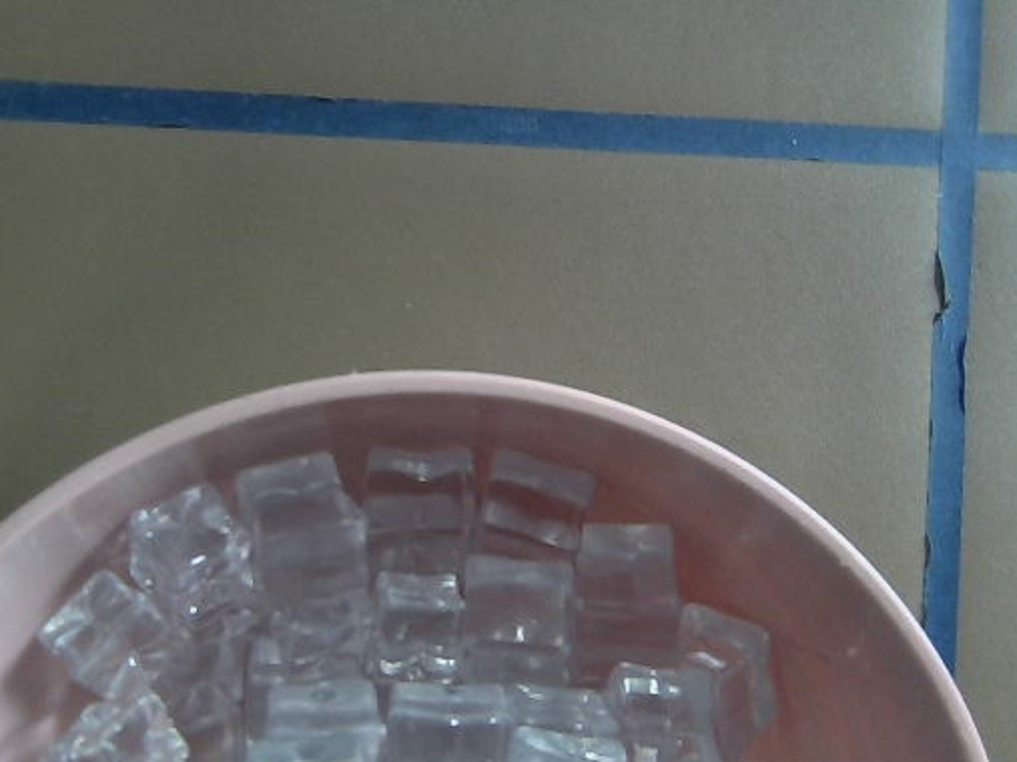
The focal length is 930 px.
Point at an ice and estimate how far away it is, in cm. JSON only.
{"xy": [418, 606], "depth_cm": 19.5}
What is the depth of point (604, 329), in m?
0.248
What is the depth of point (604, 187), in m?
0.248
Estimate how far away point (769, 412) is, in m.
0.252
